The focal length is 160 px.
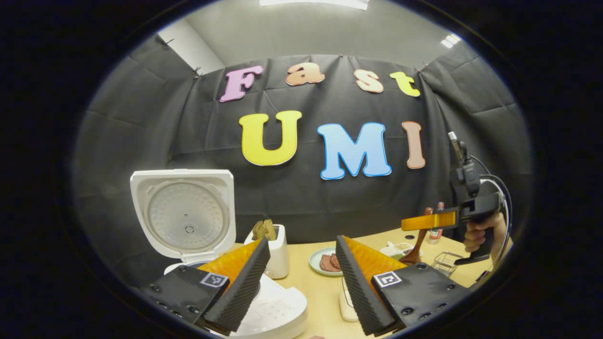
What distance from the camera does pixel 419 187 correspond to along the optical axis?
70.2 cm

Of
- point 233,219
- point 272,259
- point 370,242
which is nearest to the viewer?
point 233,219

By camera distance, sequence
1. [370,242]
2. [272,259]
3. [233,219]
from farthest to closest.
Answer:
[370,242] → [272,259] → [233,219]

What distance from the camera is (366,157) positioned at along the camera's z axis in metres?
0.743

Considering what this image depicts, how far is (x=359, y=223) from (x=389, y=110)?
763 mm

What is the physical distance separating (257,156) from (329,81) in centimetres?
66.1

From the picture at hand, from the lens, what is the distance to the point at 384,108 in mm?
754

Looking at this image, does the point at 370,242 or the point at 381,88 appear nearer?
the point at 370,242

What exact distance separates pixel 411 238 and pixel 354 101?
3.001 feet

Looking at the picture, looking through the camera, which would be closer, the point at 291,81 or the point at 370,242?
the point at 370,242

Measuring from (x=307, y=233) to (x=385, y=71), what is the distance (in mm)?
1320

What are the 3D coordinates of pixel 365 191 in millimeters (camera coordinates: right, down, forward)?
(337, 133, 755)

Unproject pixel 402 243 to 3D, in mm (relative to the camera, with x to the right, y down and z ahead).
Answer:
(491, 403, 545)

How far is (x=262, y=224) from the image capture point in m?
0.577

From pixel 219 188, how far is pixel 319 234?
0.629 meters

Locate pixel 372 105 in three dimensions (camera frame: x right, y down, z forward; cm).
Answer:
(41.2, -42.7, 76.2)

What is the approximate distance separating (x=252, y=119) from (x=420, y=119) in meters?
1.024

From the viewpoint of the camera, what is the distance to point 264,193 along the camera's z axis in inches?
29.99

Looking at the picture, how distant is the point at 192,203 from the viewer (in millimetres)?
280

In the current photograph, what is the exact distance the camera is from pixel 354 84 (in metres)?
0.775

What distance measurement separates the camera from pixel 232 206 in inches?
13.95

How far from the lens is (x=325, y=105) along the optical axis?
0.776 meters
